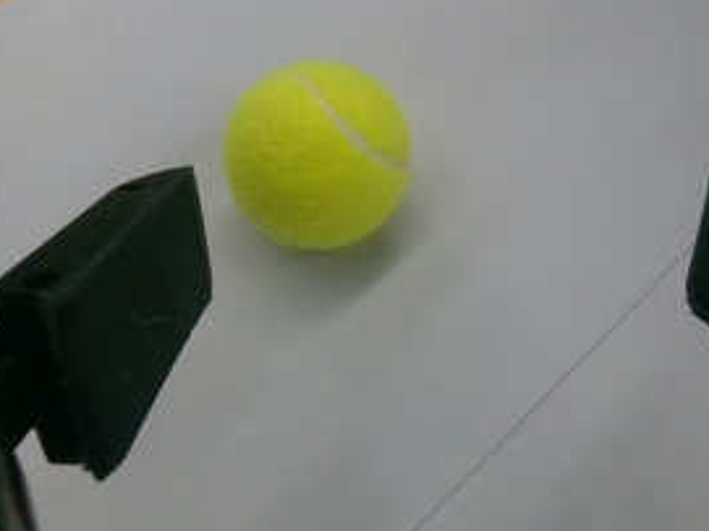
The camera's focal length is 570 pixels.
Let me know the depth of the ball located at x=317, y=155.
(A) 0.173 meters
(B) 0.353 meters
(A)
Which sits further from the lens, point x=205, y=257 or point x=255, y=194?
(A) point x=205, y=257
(B) point x=255, y=194
(B)
nearer the camera? point x=461, y=234 or point x=158, y=223
(A) point x=461, y=234
(B) point x=158, y=223
(B)
Find the depth of point x=419, y=187.
(A) 0.556 meters
(B) 0.152 meters
(C) 0.234 meters
(D) 0.361 meters
(C)
For this image, determine the depth of point x=493, y=309.
(A) 0.212 meters
(B) 1.934 meters
(C) 0.926 meters
(D) 0.443 meters
(A)
Depth to point x=414, y=312, please.
(A) 0.212 meters
(B) 0.101 meters
(A)
